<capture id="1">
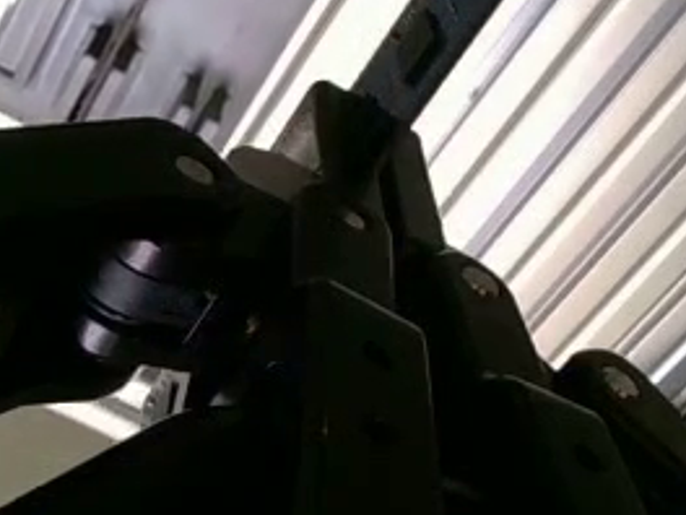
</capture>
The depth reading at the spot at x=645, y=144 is 378 mm.
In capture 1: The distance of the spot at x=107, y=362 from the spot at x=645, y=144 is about 309 mm.
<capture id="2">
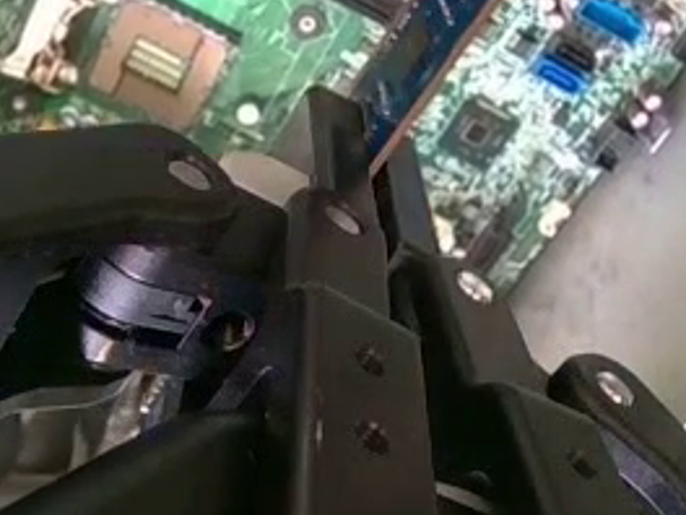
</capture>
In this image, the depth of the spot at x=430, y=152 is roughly 368 mm.
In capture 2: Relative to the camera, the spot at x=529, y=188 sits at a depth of 376 mm.
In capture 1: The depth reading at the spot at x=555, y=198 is 391 mm.
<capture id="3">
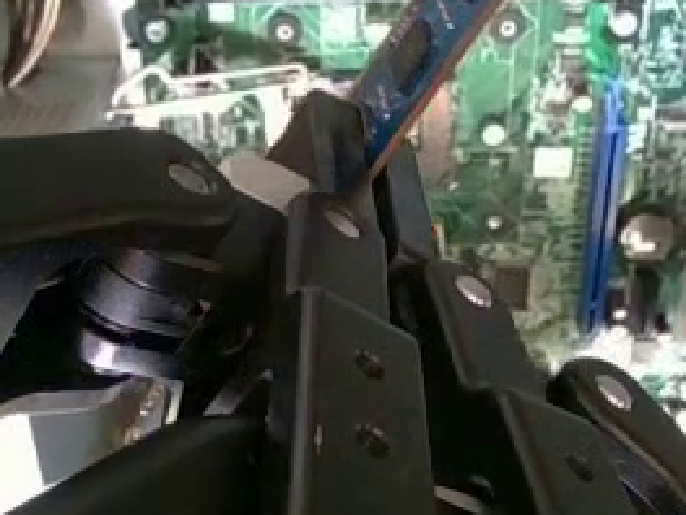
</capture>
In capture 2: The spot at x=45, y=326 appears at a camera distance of 105 mm.
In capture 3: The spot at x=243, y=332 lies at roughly 112 mm from the camera.
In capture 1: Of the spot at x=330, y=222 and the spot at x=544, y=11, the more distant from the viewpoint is the spot at x=544, y=11.
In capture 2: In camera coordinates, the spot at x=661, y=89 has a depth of 354 mm.
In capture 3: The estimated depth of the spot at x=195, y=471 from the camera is 81 mm.
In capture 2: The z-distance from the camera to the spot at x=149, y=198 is 104 mm.
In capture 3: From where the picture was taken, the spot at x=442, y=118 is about 360 mm away.
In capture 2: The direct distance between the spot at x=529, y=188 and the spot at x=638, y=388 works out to 259 mm.
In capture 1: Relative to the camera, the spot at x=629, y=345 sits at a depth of 427 mm.
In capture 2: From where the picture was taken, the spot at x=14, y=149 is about 98 mm away.
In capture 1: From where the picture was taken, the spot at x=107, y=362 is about 105 mm away.
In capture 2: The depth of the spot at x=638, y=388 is 122 mm.
